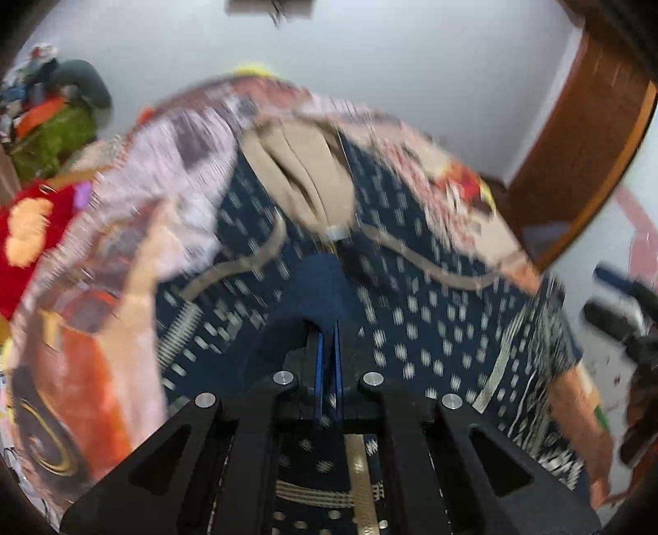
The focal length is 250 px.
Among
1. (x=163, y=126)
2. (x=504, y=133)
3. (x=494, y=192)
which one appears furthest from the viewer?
(x=494, y=192)

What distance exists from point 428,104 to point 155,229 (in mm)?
1625

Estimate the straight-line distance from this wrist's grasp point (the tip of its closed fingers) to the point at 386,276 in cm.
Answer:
13.8

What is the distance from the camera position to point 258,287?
255mm

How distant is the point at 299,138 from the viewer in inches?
12.08

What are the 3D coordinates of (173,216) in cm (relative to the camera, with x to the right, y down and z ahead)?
(-19.8, -6.2, 27.3)

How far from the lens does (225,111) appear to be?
422 millimetres

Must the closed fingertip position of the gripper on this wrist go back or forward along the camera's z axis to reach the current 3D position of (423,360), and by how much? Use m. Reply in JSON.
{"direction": "forward", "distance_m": 0.088}

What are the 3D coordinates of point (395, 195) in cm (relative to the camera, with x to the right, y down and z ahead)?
(8.0, -8.5, 29.4)

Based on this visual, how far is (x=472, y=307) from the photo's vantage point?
25.8 cm

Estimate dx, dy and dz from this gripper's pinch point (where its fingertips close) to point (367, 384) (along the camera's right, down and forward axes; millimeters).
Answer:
(12, 2, -58)

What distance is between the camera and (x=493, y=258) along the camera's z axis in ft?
1.048

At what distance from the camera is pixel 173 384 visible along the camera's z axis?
194 mm

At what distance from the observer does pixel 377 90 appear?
1.173 m

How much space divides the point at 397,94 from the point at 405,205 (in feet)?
4.394

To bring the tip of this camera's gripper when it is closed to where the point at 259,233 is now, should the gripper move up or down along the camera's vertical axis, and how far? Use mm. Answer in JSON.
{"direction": "up", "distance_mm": 69}

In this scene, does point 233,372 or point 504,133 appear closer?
point 233,372

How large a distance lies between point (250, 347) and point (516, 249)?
1.415 ft

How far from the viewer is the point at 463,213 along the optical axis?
389 mm

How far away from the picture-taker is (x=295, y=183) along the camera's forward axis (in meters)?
0.280

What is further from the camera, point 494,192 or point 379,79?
point 494,192

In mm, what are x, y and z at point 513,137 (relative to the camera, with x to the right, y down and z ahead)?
(1513, -1056, 1479)

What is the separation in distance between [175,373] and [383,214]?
0.286 metres

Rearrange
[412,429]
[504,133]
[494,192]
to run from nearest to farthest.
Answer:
[412,429]
[504,133]
[494,192]

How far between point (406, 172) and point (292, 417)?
0.412 meters

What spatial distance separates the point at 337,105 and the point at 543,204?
1847 mm

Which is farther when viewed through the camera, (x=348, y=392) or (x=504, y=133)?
(x=504, y=133)
